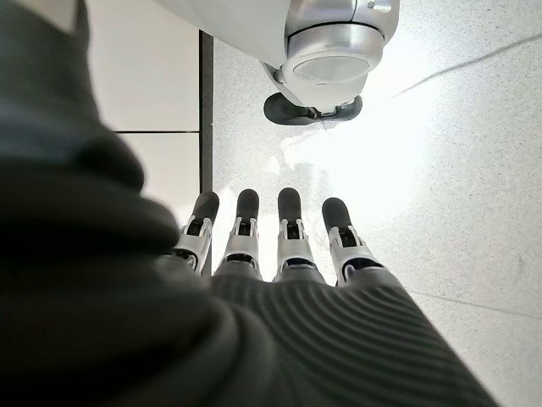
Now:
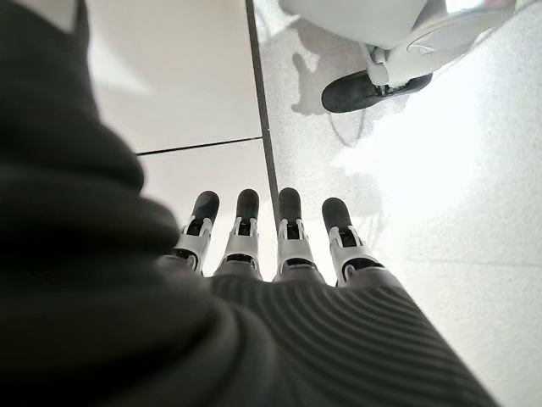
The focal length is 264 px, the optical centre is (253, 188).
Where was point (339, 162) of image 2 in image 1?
[271, 170]
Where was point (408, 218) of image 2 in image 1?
[321, 231]
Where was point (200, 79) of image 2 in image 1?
[131, 61]
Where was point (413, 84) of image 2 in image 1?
[343, 113]
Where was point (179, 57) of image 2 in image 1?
[106, 34]
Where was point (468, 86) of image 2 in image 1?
[389, 123]
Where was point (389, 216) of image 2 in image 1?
[306, 227]
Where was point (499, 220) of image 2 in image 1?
[393, 245]
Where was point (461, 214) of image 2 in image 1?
[364, 235]
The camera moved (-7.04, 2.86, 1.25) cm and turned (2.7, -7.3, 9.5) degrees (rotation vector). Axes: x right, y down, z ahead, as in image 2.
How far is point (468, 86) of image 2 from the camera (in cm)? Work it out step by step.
Match in image 1: (389, 123)
Lens distortion: too large to triangulate
Depth by eye ≈ 46.8 cm
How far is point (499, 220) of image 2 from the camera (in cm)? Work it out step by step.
Match in image 1: (393, 245)
Lens distortion: too large to triangulate
Depth by eye ≈ 48.3 cm
